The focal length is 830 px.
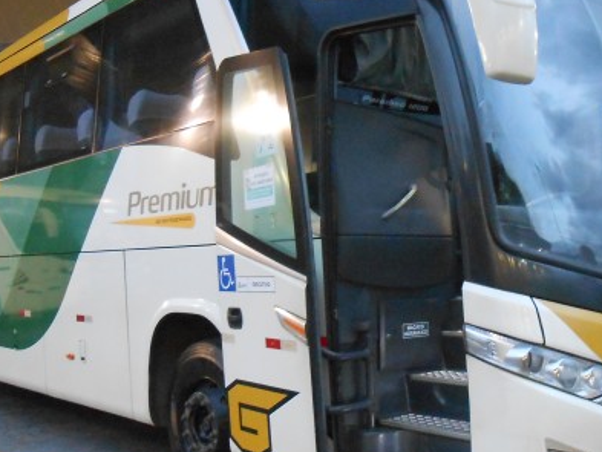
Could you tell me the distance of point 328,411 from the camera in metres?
4.01

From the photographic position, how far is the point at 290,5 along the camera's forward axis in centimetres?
442

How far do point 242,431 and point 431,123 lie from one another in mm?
1999

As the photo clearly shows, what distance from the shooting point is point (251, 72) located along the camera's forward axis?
4.42 m

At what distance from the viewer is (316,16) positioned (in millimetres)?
4291

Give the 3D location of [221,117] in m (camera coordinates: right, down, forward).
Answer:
(-0.44, -0.60, 4.63)

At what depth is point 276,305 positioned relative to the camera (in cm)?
429

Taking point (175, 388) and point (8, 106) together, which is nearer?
point (175, 388)

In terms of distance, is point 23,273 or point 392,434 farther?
point 23,273

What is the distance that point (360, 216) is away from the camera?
4.37 metres

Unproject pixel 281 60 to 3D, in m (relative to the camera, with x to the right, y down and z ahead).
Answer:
(-0.10, -0.83, 4.20)

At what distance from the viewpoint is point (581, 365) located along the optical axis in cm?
335

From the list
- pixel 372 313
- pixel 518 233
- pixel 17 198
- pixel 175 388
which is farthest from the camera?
pixel 17 198

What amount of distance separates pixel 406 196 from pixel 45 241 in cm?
359

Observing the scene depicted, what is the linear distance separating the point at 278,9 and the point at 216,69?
0.55 meters

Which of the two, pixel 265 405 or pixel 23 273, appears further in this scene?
pixel 23 273

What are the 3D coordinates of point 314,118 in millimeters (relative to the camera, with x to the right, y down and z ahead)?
(72, -549, 4256)

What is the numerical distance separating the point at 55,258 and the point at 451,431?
4.00m

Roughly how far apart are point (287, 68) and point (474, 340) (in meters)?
1.66

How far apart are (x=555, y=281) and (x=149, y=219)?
2.94 meters

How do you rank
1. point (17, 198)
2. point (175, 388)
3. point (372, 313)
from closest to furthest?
1. point (372, 313)
2. point (175, 388)
3. point (17, 198)

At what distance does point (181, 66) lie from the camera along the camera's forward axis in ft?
17.3

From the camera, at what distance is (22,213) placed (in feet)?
24.0
